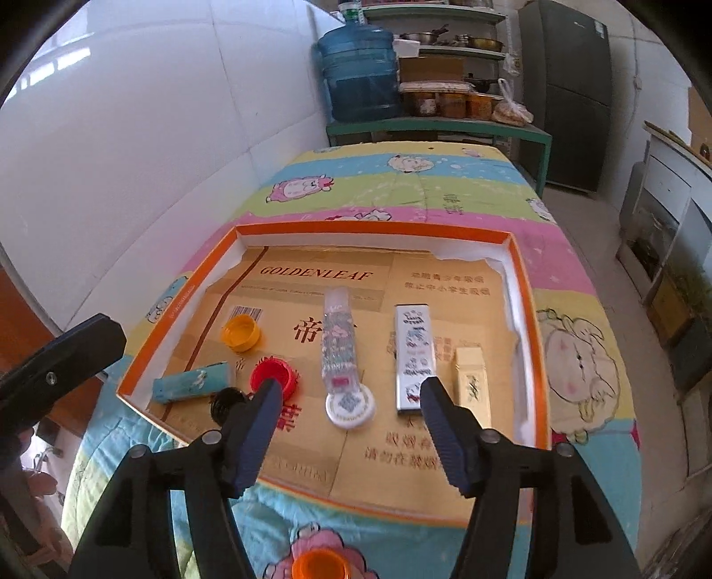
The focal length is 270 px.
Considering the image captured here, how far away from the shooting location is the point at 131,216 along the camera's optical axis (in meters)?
0.235

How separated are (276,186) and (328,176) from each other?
10.1 centimetres

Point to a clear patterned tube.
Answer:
[339,343]

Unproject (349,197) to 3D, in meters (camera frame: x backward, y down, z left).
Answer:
(-0.372, -0.166, 0.005)

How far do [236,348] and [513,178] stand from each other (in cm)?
49.2

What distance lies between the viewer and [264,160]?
19.79 inches

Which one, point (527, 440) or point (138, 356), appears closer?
point (527, 440)

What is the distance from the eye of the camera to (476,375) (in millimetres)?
150

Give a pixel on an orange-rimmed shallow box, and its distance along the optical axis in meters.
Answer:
(374, 230), 0.257 meters

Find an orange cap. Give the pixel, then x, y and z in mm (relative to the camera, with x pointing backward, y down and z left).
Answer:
(241,332), at (-212, 17, 92)

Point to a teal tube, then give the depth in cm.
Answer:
(194,382), 18.1 cm

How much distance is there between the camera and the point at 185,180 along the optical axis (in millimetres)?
312

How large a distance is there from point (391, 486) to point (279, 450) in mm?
74

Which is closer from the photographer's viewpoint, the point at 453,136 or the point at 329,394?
the point at 329,394

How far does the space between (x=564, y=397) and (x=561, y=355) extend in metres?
0.036

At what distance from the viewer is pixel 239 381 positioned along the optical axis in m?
0.191

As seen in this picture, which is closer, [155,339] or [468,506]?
[468,506]

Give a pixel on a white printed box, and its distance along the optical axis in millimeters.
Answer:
[413,354], 171 millimeters

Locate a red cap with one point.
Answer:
[273, 375]

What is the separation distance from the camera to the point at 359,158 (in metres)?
0.502

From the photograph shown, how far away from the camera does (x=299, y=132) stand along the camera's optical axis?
63.2 centimetres

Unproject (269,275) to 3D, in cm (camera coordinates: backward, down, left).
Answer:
(-26.6, -3.6, 8.5)

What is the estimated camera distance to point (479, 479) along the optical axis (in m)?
0.061
